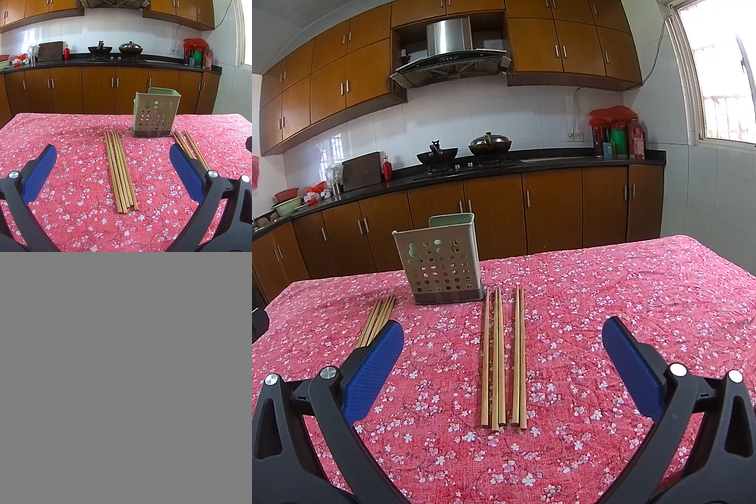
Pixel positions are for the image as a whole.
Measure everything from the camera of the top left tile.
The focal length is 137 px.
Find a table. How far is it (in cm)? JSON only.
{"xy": [47, 131], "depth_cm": 41.4}
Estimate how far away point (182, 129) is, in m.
0.463
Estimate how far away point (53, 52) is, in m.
1.836
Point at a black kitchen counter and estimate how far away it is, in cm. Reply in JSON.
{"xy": [70, 64], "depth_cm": 145.6}
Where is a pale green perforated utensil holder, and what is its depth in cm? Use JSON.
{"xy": [154, 114], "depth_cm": 39.0}
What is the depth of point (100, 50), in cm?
156.9
